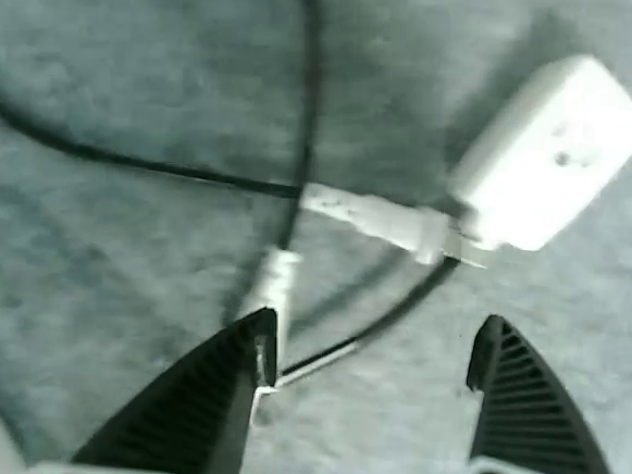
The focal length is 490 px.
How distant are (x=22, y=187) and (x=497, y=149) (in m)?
0.132

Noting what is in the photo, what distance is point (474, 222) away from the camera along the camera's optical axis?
139 millimetres

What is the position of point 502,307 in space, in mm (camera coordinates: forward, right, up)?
(162, 61, -23)

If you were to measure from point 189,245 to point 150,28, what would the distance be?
0.061m

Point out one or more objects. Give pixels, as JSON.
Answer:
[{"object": "white cord sleeve", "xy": [375, 216]}]

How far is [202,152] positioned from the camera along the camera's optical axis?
0.465 ft

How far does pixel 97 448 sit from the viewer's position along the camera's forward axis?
77 millimetres

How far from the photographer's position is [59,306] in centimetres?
14.5

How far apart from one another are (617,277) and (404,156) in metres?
0.085

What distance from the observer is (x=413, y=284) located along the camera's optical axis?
0.514ft

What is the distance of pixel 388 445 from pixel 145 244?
0.104m

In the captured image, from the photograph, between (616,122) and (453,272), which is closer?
(616,122)

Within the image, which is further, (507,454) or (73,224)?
(73,224)

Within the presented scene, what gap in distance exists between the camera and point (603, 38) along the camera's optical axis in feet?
0.488

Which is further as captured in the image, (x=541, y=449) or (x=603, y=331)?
(x=603, y=331)

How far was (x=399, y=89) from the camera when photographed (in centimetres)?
14.5

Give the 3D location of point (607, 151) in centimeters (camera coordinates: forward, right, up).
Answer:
(13.5, 8.0, 2.4)

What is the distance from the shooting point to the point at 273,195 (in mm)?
146
